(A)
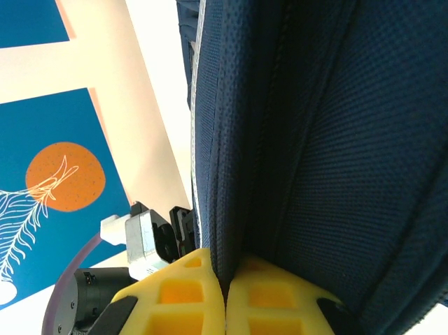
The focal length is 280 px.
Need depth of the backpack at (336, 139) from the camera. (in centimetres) 6.1
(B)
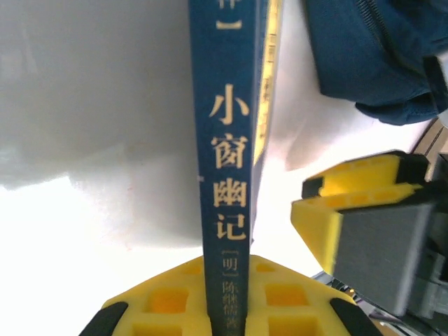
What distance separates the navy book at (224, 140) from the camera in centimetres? 4.5
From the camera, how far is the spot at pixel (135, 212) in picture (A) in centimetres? 21.8
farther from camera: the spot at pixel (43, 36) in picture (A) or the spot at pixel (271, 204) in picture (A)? spot at pixel (43, 36) in picture (A)
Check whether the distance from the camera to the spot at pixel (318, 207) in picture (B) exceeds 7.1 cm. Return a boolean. True
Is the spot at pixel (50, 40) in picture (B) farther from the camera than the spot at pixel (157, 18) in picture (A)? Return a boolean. False
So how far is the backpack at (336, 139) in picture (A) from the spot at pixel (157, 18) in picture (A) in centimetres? 54.4
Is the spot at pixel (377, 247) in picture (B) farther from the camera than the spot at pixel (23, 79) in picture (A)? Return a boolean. False
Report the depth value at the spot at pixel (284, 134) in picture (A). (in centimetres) 6.6
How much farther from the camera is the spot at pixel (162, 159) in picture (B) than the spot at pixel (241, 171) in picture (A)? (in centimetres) 7.3
